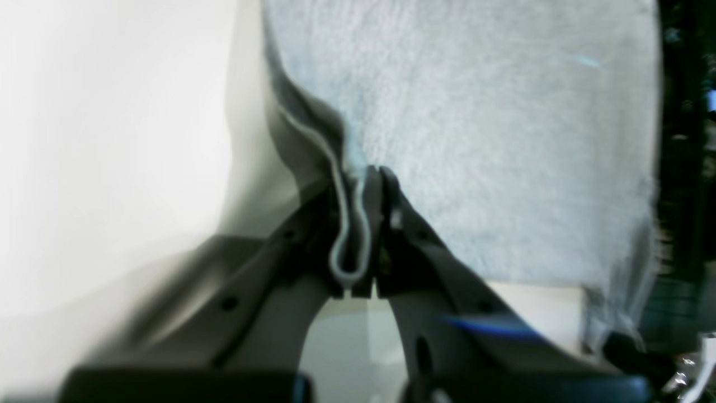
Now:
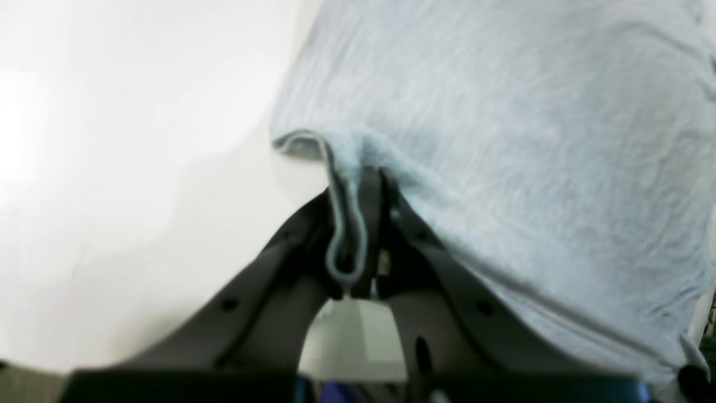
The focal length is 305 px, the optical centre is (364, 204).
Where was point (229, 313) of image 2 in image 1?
on the gripper
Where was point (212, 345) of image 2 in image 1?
on the gripper
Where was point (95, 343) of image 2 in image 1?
out of view
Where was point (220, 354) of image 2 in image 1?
on the gripper
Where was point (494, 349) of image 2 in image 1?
on the gripper
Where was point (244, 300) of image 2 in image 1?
on the gripper
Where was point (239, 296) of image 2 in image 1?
on the gripper
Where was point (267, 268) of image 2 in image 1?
on the gripper
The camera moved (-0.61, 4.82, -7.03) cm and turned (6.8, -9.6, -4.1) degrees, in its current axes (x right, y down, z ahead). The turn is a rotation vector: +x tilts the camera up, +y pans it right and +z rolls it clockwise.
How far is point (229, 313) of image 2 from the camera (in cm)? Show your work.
Same point in image 1: it moves with the camera, so can't triangulate
Depth by eye ≈ 6.1 cm
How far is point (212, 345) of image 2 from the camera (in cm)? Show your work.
Same point in image 1: it moves with the camera, so can't triangulate
Depth by eye ≈ 5.3 cm
